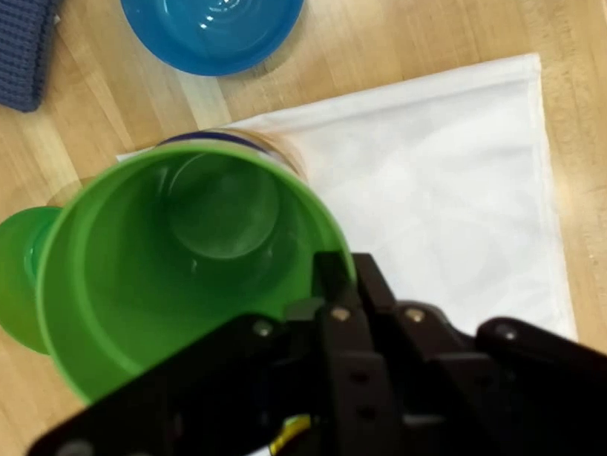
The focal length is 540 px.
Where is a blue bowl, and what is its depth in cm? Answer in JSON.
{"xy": [211, 15], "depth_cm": 39.1}
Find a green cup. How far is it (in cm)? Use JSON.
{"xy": [182, 243], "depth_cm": 27.6}
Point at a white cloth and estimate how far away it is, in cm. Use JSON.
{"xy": [423, 150], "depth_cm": 39.4}
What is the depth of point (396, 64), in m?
0.382
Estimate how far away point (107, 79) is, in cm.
41.9
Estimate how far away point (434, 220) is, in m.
0.408
